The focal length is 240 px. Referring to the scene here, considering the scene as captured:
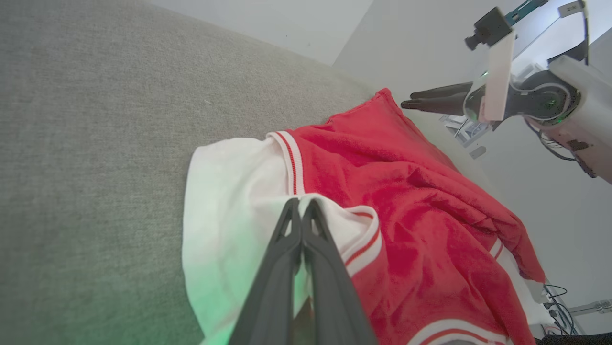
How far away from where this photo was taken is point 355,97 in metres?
0.315

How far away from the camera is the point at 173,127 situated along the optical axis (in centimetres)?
14.6

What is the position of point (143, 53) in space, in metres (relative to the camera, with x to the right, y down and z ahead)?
(-0.122, -0.083, 0.174)

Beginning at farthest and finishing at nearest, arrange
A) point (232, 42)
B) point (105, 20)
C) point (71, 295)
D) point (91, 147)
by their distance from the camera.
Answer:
point (232, 42) > point (105, 20) > point (91, 147) > point (71, 295)

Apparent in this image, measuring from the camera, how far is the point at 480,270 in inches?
8.21

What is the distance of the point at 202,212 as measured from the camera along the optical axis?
0.394 ft

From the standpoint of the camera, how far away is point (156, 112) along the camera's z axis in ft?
0.481

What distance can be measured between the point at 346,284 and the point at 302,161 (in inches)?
4.32

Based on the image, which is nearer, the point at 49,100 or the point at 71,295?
the point at 71,295

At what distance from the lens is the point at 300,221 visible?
0.082 meters

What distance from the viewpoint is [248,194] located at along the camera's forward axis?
0.425 ft

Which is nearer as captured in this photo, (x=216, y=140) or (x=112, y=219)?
(x=112, y=219)

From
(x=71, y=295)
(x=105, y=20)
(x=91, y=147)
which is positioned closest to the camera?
(x=71, y=295)

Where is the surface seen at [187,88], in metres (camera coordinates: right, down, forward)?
(-0.086, -0.056, 0.173)

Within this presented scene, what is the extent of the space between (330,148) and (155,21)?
196 millimetres

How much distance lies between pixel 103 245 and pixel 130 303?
0.088 ft

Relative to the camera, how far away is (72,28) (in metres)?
0.158

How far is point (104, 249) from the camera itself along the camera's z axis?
0.096m

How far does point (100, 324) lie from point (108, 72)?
145 millimetres

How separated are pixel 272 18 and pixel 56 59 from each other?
1.431 ft

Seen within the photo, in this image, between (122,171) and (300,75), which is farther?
(300,75)

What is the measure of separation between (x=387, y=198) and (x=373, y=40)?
2.078ft

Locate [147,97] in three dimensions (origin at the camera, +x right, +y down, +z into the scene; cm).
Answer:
(-10.1, -4.3, 15.0)
